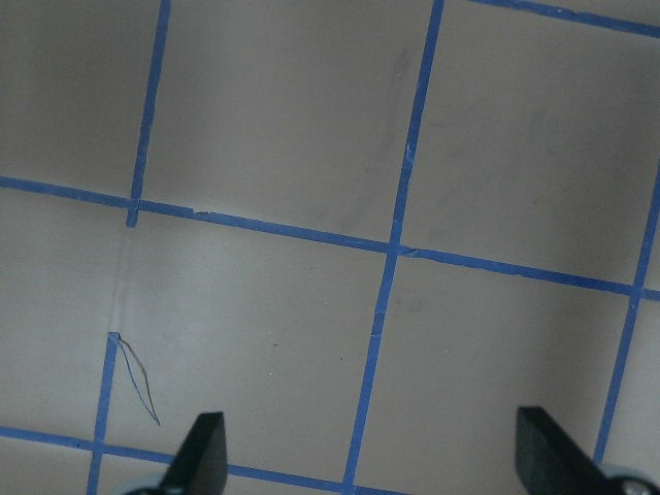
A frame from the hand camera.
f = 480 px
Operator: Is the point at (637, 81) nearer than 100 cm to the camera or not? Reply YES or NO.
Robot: YES
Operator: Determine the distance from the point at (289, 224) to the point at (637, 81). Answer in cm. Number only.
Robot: 34.9
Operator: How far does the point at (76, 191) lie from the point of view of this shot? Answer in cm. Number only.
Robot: 44.5
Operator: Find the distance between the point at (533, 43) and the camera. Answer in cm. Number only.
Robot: 43.8
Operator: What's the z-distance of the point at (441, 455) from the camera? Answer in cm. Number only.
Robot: 47.1
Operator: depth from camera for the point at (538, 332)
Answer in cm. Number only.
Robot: 46.1
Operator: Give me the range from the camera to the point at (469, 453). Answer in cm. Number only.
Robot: 47.1
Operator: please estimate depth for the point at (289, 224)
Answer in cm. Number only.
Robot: 45.0
